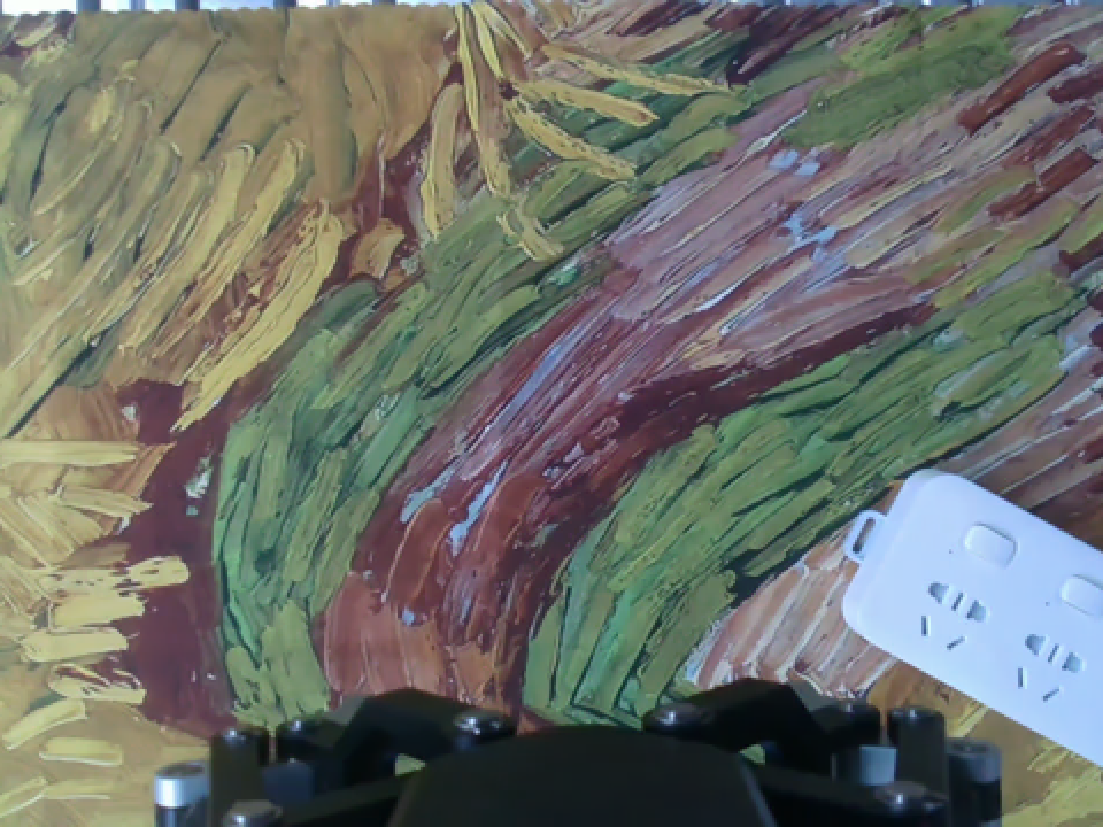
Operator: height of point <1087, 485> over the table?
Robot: approx. 0 mm
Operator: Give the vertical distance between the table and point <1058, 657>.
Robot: approx. 29 mm
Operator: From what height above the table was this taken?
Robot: approx. 421 mm
